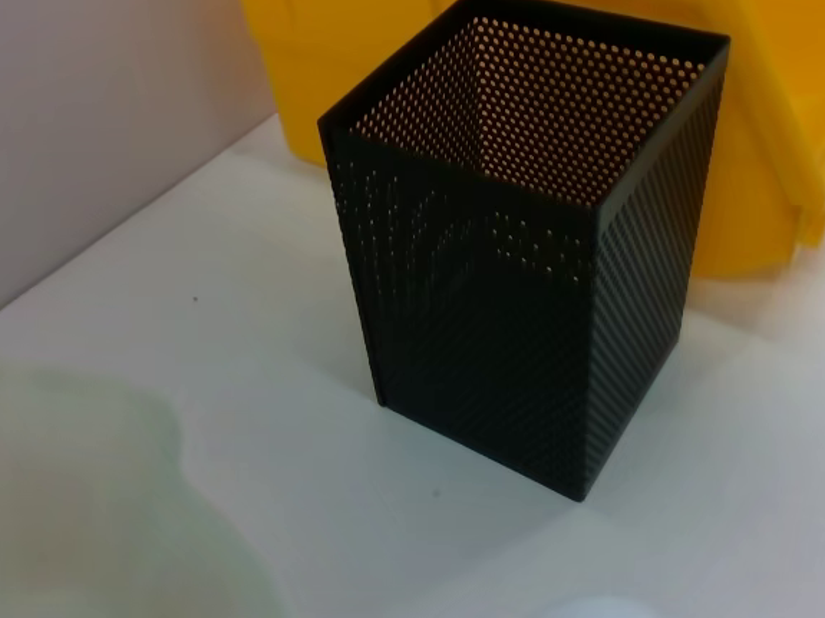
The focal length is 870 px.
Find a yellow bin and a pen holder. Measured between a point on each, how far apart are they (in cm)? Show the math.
Yellow bin: at (376, 15), depth ≈ 30.0 cm
Pen holder: at (533, 276), depth ≈ 20.3 cm
Gap across the image ≈ 9.8 cm
Depth gap = 30.0 − 20.3 = 9.7 cm
Straight-line distance = √(gap across the image² + depth gap²) = √(9.8² + 9.7²) = 13.8 cm
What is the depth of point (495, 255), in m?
0.206
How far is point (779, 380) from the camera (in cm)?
28.0
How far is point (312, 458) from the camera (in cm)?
28.0
